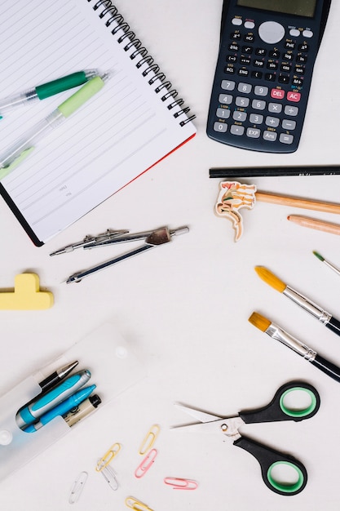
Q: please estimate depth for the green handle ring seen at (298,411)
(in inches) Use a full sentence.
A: The depth of the green handle ring seen at (298,411) is 25.9 inches.
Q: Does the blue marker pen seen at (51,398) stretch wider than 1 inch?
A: No.
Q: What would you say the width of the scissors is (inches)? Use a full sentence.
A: The span of the scissors from edge to edge is 3.4 inches.
